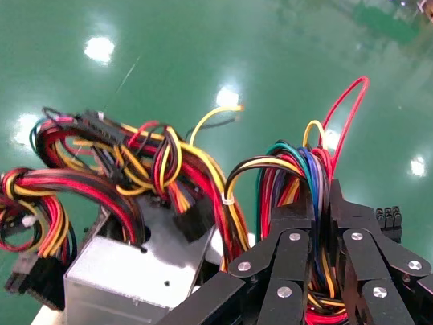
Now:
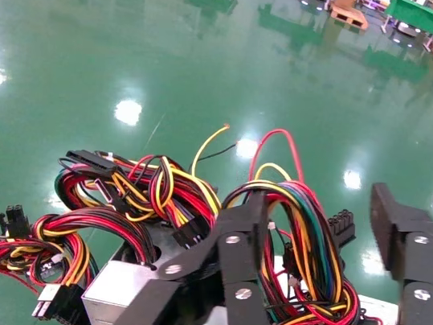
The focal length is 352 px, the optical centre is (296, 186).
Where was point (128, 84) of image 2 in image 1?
[99, 19]
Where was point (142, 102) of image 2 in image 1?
[115, 40]
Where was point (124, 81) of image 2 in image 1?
[95, 15]
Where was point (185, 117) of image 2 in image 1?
[161, 60]
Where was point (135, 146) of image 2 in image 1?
[106, 89]
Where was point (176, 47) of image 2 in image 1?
out of view
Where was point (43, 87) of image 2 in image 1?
[0, 12]
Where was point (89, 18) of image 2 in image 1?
out of view
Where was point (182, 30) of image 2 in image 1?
out of view
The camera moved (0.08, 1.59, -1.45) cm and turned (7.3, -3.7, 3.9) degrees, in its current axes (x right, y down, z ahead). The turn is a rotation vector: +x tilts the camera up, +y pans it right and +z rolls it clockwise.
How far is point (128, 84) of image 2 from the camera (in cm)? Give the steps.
Same point in image 1: (99, 19)
Lens distortion: small
Without the rotation = (99, 19) rotated by (-7.3, 3.7, -3.9) degrees = (128, 87)
Shift in y = 87 - 84 = 3 px, too small to triangulate
Depth by eye ~ 210.0 cm
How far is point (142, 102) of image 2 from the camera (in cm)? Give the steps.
Same point in image 1: (115, 40)
Lens distortion: small
Without the rotation = (115, 40) rotated by (-7.3, 3.7, -3.9) degrees = (142, 104)
Shift in y = 104 - 102 = 2 px, too small to triangulate
Depth by eye ~ 202.7 cm
